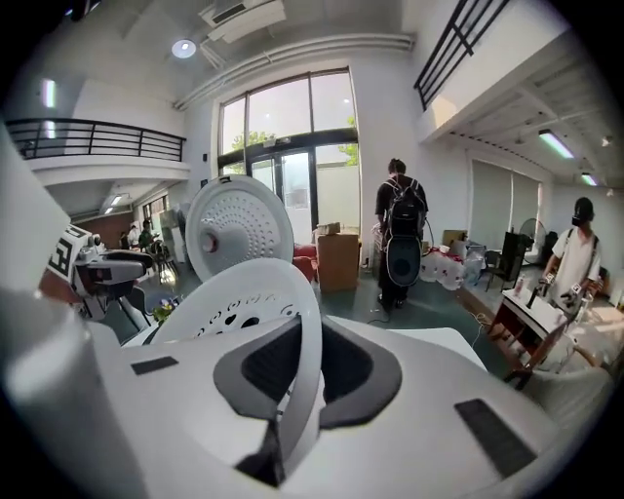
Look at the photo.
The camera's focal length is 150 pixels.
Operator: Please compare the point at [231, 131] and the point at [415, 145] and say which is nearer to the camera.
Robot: The point at [415, 145]
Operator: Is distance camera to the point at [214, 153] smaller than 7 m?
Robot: Yes
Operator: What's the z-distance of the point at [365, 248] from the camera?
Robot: Roughly 2.77 m
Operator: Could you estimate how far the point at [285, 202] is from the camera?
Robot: Roughly 3.21 m
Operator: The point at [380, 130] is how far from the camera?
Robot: Roughly 2.16 m
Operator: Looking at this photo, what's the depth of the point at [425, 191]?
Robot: Roughly 2.24 m
